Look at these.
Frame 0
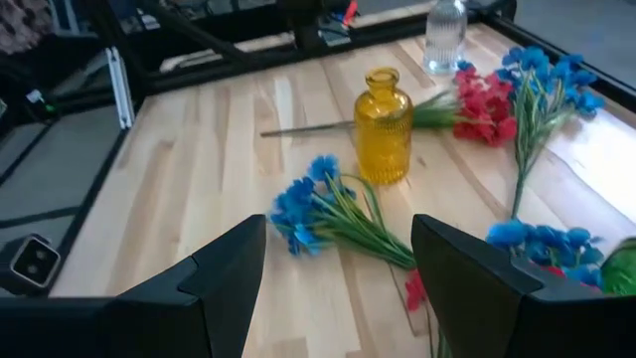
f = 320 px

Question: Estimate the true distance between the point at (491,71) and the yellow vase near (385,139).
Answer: 31.1 cm.

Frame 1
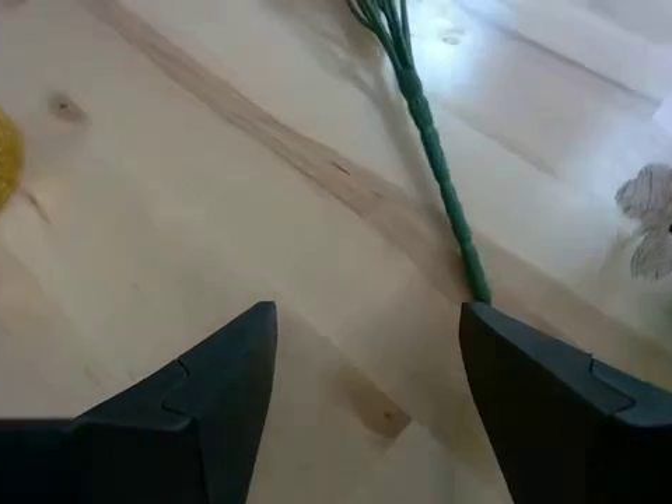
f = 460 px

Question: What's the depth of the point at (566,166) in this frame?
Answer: 15.4 cm.

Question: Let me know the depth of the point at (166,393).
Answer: 6.3 cm.

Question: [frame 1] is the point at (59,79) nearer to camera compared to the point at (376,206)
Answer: No.

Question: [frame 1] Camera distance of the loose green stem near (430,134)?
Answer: 15.4 cm.

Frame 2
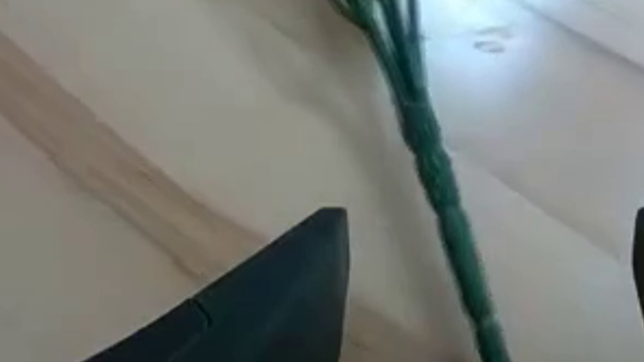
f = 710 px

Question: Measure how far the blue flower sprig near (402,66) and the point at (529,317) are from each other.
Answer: 6.4 cm.

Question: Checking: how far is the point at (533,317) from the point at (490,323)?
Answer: 1.2 cm.

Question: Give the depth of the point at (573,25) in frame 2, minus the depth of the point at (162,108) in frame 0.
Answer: -44.2 cm.

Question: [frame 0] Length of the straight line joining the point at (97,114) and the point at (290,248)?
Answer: 56.2 cm.

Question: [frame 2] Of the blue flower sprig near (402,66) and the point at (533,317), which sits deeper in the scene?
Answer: The blue flower sprig near (402,66).

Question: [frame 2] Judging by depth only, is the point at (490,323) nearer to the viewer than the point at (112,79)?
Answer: Yes.

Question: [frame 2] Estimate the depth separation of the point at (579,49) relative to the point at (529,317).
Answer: 4.8 cm.

